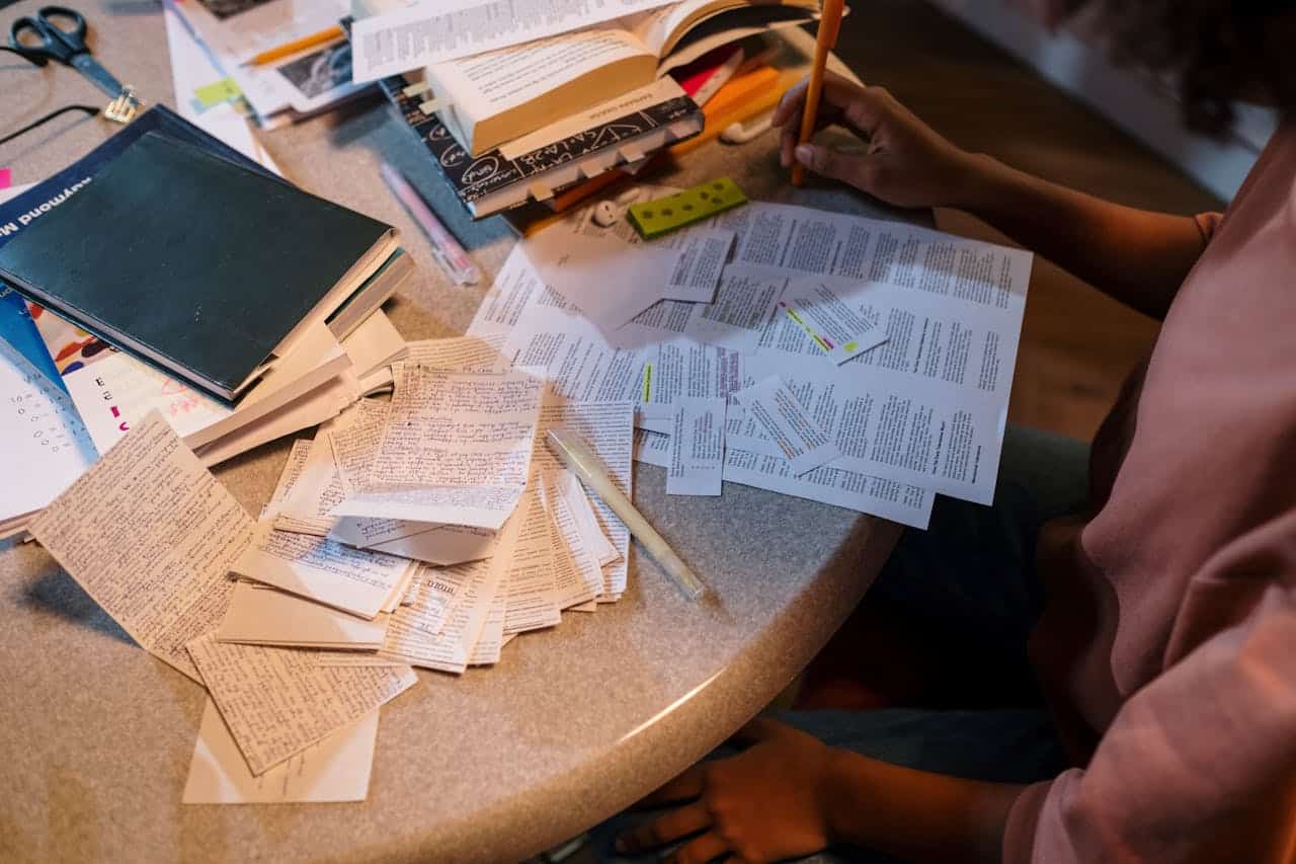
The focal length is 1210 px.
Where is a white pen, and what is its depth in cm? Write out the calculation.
Location: (623, 507)
Edge pixels: (554, 429), (702, 597)
Apparent size = √((702 − 554)² + (597 − 429)²) = 224 px
Actual size ≈ 13.5 cm
Depth = focal length × actual size / apparent size = 1210 × 13.5 / 224 = 72.9 cm
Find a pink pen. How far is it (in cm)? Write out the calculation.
Location: (433, 230)
Edge pixels: (383, 164), (475, 285)
Apparent size = √((475 − 383)² + (285 − 164)²) = 152 px
Actual size ≈ 11.0 cm
Depth = focal length × actual size / apparent size = 1210 × 11.0 / 152 = 87.6 cm
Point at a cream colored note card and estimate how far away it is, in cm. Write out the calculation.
Location: (149, 539)
Edge pixels: (115, 445), (198, 679)
Apparent size = √((198 − 115)² + (679 − 445)²) = 248 px
Actual size ≈ 14.2 cm
Depth = focal length × actual size / apparent size = 1210 × 14.2 / 248 = 69.3 cm
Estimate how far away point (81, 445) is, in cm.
75.2
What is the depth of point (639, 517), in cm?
72.3
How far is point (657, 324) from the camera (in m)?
0.826
